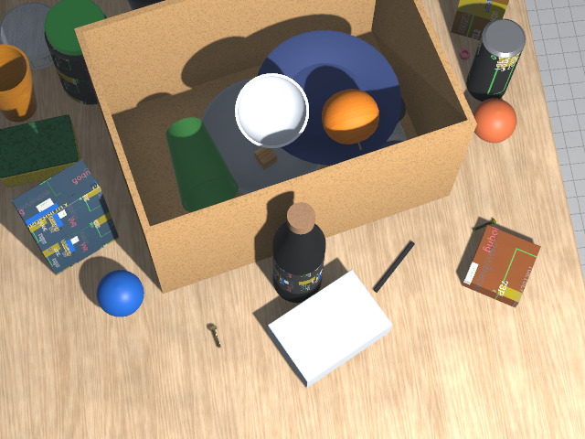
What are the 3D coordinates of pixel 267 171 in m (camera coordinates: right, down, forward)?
(-0.032, -0.061, 1.521)

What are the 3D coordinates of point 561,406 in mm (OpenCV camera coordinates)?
(321, 223, 1432)

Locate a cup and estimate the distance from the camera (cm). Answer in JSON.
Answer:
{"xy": [10, 75], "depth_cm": 152.4}

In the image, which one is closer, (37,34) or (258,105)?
(258,105)

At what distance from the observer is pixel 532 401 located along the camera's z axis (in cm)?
143.4

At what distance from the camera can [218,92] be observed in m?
1.56

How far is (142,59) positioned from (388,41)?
316 mm

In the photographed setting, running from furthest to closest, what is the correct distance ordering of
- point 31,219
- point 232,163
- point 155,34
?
point 232,163 → point 155,34 → point 31,219

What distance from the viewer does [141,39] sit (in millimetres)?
1405

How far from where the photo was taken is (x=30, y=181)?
4.962 ft

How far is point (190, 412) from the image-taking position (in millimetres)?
1424

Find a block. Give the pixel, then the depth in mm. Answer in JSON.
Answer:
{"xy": [265, 157], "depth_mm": 1505}

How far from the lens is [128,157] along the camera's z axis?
1.53 meters

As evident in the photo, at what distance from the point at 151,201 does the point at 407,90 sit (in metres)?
0.35

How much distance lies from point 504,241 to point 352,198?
21.1cm

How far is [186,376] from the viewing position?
4.718 ft

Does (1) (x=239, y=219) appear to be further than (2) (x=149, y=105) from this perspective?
No

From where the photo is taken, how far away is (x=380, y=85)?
143.5 cm

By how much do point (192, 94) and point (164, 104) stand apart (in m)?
0.04
